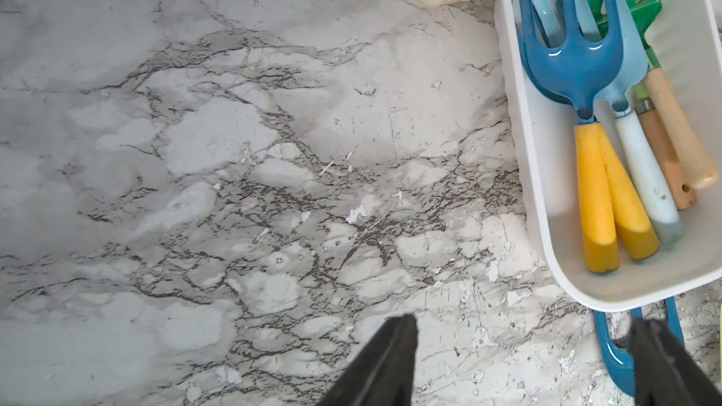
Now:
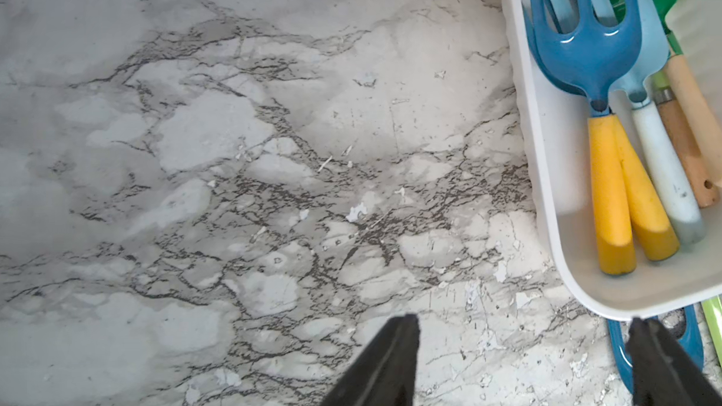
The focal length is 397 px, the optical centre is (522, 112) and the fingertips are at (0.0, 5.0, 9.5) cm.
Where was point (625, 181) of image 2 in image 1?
[609, 185]
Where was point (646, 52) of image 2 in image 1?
[627, 65]
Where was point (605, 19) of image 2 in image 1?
[590, 34]
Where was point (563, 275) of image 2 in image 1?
[553, 271]
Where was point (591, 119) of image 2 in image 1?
[577, 127]
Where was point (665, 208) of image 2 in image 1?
[646, 209]
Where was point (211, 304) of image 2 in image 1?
[214, 303]
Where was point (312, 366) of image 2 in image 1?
[311, 363]
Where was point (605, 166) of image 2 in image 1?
[590, 170]
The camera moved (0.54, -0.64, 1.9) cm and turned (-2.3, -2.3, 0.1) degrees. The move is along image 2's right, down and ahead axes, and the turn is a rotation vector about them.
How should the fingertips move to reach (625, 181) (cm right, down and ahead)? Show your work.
Same point in image 1: (609, 185)
Lens distortion: small, but non-square pixels can throw off triangulation
Estimated depth: about 27.9 cm
Right of the camera: about 7.2 cm
Down from the camera: about 4.5 cm
From the fingertips = (right, down, depth) - fingertips = (7.2, 4.5, 27.9) - (0.0, 5.0, 9.5) = (7.2, -0.5, 18.4) cm
Between the fingers? no
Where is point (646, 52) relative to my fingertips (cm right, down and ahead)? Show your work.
Same point in image 1: (627, 65)
Lens distortion: small
With the camera's turn undone = (627, 65) rotated by (2.3, 2.3, -0.1) degrees = (645, 48)
Shift in y = 48 - 52 = -4 px, too small to triangulate
Estimated depth: about 27.4 cm
Right of the camera: about 8.6 cm
Down from the camera: about -3.9 cm
From the fingertips = (right, down, depth) - fingertips = (8.6, -3.9, 27.4) - (0.0, 5.0, 9.5) = (8.6, -8.9, 17.9) cm
Between the fingers? no
